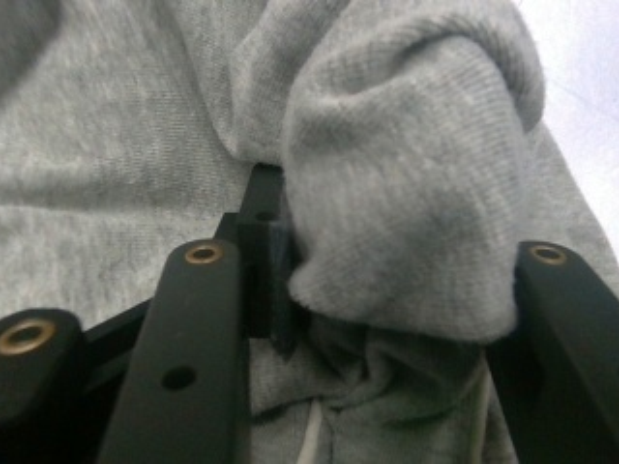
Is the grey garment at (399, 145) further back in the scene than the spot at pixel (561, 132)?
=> no
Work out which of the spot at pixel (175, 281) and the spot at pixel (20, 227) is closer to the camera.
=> the spot at pixel (175, 281)
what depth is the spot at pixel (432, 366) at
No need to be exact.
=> 88 millimeters
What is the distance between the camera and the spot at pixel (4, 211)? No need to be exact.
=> 130 millimeters
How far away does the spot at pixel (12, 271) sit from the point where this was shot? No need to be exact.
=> 126 millimeters
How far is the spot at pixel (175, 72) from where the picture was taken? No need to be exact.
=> 139 millimeters
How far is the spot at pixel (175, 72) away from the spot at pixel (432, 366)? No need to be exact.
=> 119 millimeters
